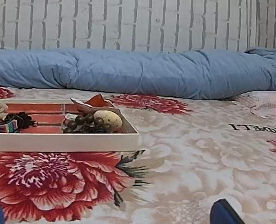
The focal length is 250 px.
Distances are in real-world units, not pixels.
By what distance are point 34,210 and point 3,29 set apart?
127.3 centimetres

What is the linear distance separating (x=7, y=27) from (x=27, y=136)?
1.11 metres

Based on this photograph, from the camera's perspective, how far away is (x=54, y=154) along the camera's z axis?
1.312 ft

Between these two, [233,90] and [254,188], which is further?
[233,90]

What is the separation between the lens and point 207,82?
96.4cm

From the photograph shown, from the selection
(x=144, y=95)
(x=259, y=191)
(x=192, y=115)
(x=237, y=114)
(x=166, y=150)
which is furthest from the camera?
(x=144, y=95)

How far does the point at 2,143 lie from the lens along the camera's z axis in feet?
1.21

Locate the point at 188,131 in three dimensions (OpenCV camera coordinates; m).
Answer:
(0.112, 0.042, 0.547)

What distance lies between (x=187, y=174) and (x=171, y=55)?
30.44 inches

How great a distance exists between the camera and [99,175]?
353 millimetres

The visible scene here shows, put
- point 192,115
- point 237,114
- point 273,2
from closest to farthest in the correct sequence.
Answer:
1. point 192,115
2. point 237,114
3. point 273,2

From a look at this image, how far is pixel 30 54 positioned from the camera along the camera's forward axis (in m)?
0.91

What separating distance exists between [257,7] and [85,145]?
4.898ft

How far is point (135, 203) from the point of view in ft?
0.98

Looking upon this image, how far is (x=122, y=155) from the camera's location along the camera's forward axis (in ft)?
1.42

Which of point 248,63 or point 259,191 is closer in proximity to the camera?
point 259,191

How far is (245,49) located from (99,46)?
88.9 cm

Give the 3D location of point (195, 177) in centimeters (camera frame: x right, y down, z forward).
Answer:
(8.8, 9.8, 36.5)

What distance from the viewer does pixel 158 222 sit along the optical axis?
26.4cm

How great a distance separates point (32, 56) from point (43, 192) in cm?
75.2

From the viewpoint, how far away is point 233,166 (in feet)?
1.34

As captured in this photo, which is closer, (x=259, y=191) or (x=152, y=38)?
(x=259, y=191)

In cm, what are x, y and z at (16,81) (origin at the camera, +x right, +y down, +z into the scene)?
(-45.7, -12.1, 87.0)
